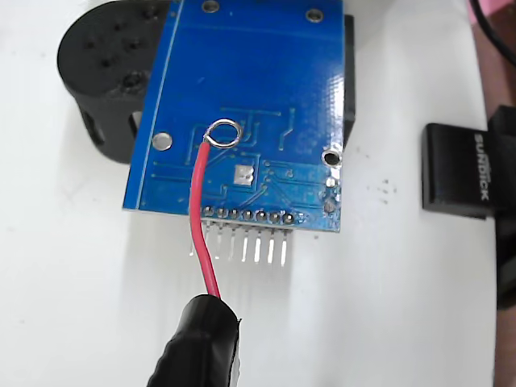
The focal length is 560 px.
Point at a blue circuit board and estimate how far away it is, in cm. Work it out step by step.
Pixel: (255, 64)
Opposite edges: (144, 107), (343, 115)
Apparent size = √((343 - 144)² + (115 - 107)²) = 199 px
True size ≈ 8.7 cm
Depth = focal length · true size / apparent size = 560 · 8.7 / 199 = 24.5 cm
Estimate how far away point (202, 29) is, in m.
0.257
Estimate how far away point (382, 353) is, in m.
0.275
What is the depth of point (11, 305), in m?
0.279
